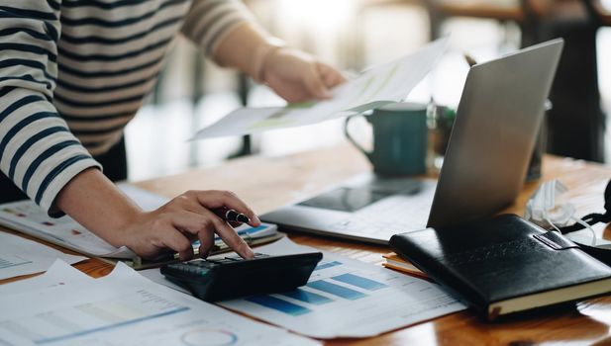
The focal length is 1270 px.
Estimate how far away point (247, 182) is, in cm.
153.8
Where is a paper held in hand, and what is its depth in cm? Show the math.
Pixel: (342, 99)
Endpoints: (191, 138), (445, 49)
Size in pixels = √((445 - 191)² + (138 - 49)²) = 269 px
Physical size ≈ 28.5 cm
Distance = focal length × physical size / size in pixels = 1270 × 28.5 / 269 = 134.6 cm
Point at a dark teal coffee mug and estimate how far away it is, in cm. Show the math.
Pixel: (396, 138)
Endpoints: (396, 103), (396, 174)
Size in pixels = 174 - 103 = 71 px
Physical size ≈ 8.7 cm
Distance = focal length × physical size / size in pixels = 1270 × 8.7 / 71 = 155.6 cm
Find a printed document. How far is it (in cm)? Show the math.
Pixel: (343, 298)
Endpoints: (147, 274), (464, 306)
Size in pixels = √((464 - 147)² + (306 - 274)²) = 319 px
Physical size ≈ 27.7 cm
Distance = focal length × physical size / size in pixels = 1270 × 27.7 / 319 = 110.3 cm
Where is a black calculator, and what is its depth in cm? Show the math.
Pixel: (243, 274)
Endpoints: (169, 280), (312, 270)
Size in pixels = √((312 - 169)² + (280 - 270)²) = 143 px
Physical size ≈ 12.4 cm
Distance = focal length × physical size / size in pixels = 1270 × 12.4 / 143 = 110.1 cm
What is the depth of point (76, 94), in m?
1.512
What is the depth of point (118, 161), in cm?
167.5
